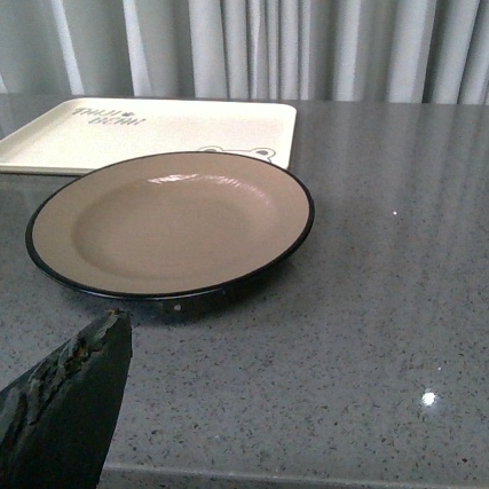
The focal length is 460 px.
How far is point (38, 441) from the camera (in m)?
0.069
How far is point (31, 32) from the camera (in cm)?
81.7
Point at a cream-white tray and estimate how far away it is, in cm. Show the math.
Location: (84, 134)
Edges: (6, 136), (291, 136)
Apparent size = 291 - 6 = 285 px
Actual size ≈ 38.2 cm
Distance = focal length · actual size / apparent size = 460 · 38.2 / 285 = 61.7 cm
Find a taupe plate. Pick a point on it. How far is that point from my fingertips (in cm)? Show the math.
Where the fingertips would meet: pixel (305, 322), depth ≈ 10.0 cm
Taupe plate: pixel (171, 225), depth ≈ 40.4 cm
Ahead = object depth - fingertip depth = 40.4 - 10.0 = 30.4 cm
Right of the fingertips ≈ -9.5 cm
Down from the fingertips ≈ -1.8 cm
Distance = √(ahead² + right² + down²) = √(30.4² + (-9.5)² + (-1.8)²) = 31.9 cm
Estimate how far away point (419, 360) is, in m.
0.296
